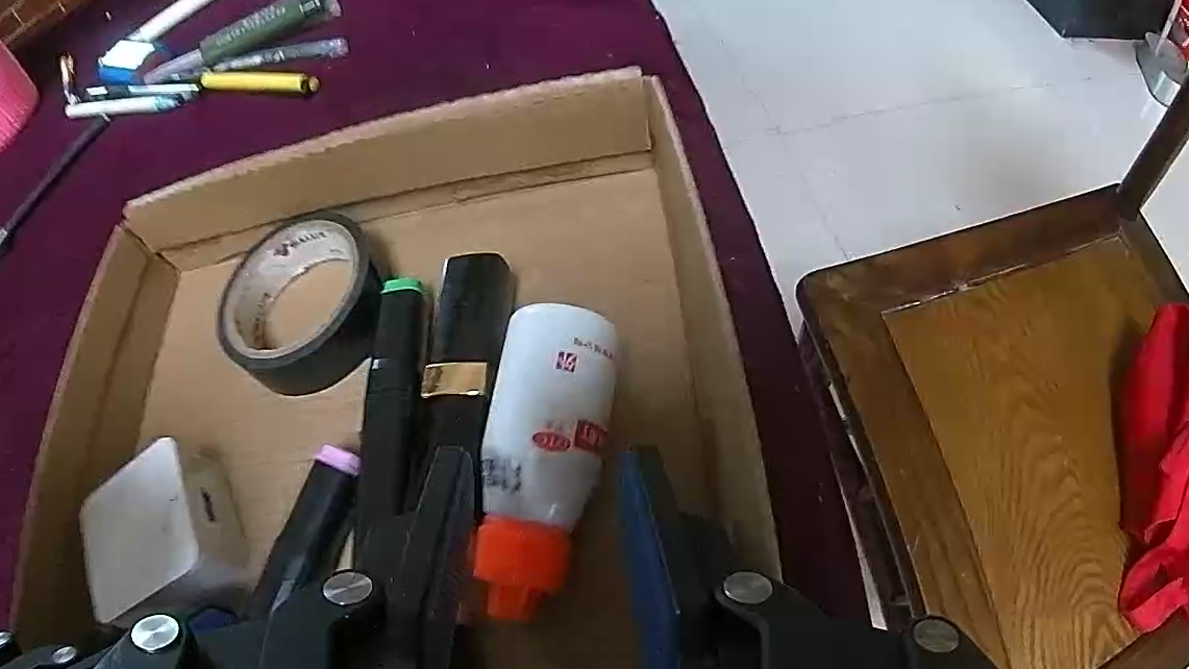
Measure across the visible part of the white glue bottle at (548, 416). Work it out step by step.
Real size ≈ 7.2 cm
Opposite edges: (512, 620), (569, 305)
Size in pixels = √((569 − 512)² + (620 − 305)²) = 320 px
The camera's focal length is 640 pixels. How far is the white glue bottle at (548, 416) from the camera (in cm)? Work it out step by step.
Depth = focal length × real size / size in pixels = 640 × 7.2 / 320 = 14.4 cm
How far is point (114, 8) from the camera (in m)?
0.450
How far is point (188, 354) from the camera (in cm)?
21.5
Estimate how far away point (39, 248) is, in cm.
29.0
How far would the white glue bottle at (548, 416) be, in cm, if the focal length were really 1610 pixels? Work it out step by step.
Depth = focal length × real size / size in pixels = 1610 × 7.2 / 320 = 36.2 cm
